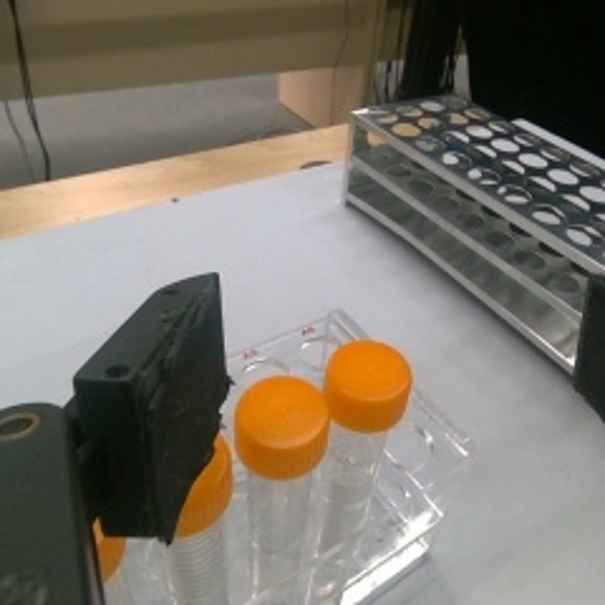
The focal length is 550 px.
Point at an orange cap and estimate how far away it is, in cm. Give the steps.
Pixel: (281, 417)
Endpoints: (282, 376), (282, 477)
Size in the image = 477 - 376 = 101 px
True size ≈ 2.2 cm
Depth = focal length × true size / size in the image = 550 × 2.2 / 101 = 12.0 cm
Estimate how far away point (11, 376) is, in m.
0.266
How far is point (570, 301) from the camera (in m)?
0.285
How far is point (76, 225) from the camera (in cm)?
36.5
